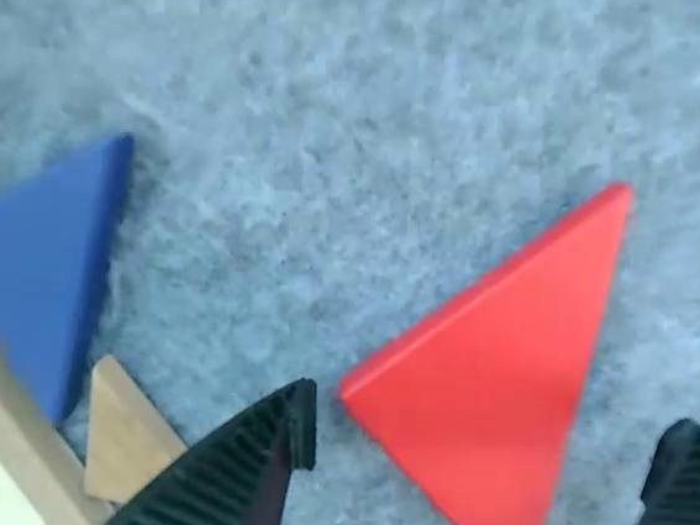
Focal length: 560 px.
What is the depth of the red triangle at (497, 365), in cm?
11.1
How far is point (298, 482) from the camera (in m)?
0.133
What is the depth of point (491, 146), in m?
0.105
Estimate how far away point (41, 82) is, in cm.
10.8
